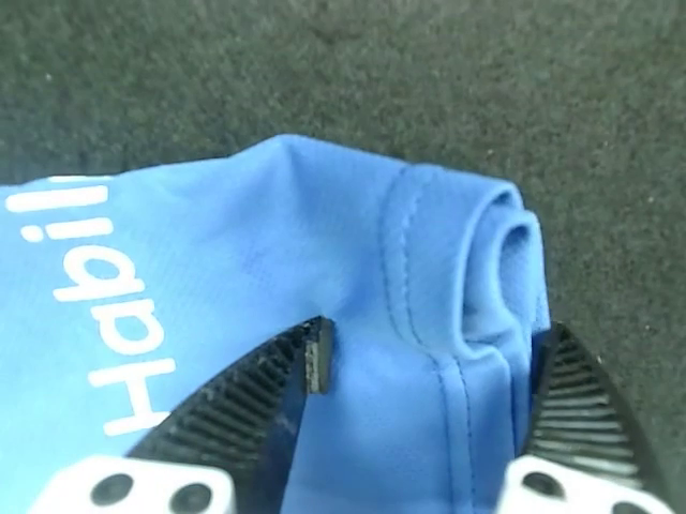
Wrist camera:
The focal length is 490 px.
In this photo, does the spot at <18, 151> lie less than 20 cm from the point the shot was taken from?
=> yes
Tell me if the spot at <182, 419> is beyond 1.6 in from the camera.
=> yes
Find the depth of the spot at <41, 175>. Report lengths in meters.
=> ~0.123 m
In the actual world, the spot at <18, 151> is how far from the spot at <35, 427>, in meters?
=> ~0.073 m
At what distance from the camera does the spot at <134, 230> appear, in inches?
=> ~5.0 in
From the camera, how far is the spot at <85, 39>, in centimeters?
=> ~11.0 cm
